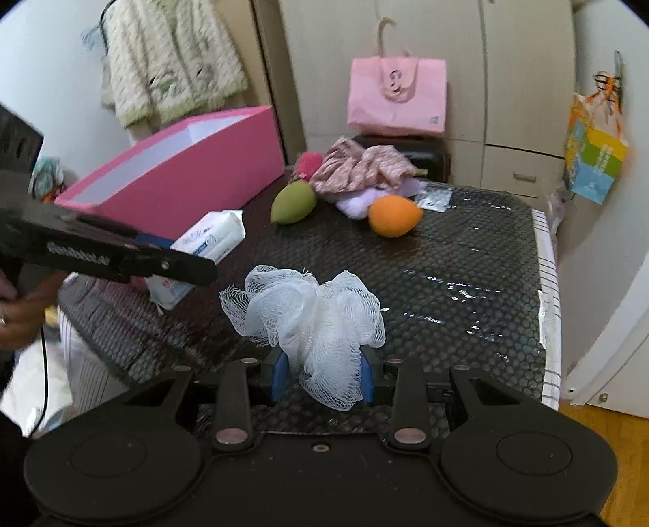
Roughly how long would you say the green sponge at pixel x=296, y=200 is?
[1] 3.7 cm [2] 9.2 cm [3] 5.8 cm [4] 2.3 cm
3
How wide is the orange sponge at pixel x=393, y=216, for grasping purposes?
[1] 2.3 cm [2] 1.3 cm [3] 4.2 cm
3
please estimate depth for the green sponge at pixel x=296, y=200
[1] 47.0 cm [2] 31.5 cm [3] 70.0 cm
2
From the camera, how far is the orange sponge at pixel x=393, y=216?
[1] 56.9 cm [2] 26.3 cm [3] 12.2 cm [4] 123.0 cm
2
